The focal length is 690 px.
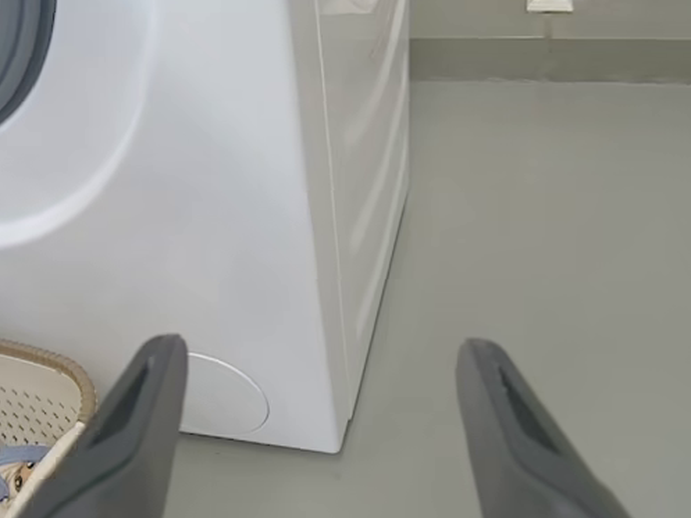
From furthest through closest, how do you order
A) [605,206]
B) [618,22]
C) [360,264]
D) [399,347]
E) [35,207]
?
1. [618,22]
2. [605,206]
3. [399,347]
4. [360,264]
5. [35,207]

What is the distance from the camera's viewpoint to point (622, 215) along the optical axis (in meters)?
0.797

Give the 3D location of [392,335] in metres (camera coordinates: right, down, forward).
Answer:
(0.046, 0.075, 0.680)

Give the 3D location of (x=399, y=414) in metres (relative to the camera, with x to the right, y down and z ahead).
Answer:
(0.047, 0.135, 0.606)

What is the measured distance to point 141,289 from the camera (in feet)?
1.546

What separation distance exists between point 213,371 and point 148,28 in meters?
0.265

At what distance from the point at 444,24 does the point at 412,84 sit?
4.08 inches

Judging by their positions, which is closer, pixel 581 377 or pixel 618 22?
pixel 581 377

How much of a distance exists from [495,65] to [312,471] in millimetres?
734

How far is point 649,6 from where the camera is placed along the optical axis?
109.7 centimetres

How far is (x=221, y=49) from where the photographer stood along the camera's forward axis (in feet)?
1.124

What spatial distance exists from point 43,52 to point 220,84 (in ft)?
0.386

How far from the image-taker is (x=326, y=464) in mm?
569

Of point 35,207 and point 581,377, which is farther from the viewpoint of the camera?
point 581,377

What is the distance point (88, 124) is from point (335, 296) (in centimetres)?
19.9

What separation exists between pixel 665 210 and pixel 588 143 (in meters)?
0.162

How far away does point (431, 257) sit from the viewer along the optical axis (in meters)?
0.765

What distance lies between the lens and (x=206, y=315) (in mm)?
476

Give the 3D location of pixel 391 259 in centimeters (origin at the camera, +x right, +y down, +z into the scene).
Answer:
(4.9, 0.0, 74.4)

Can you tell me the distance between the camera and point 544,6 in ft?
3.532

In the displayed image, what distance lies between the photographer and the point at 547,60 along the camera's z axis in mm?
1046

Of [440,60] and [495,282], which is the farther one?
[440,60]

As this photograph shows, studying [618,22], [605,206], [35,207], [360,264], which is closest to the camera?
[35,207]
